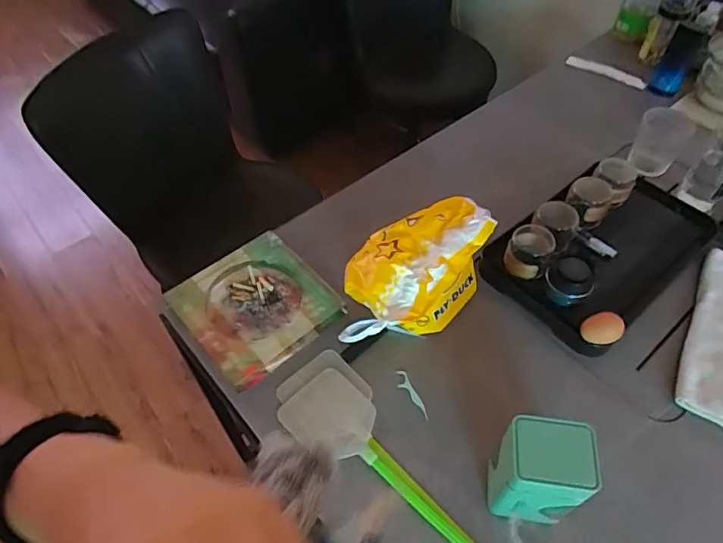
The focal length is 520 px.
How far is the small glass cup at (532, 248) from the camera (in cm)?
83.3
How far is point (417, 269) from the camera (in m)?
0.705
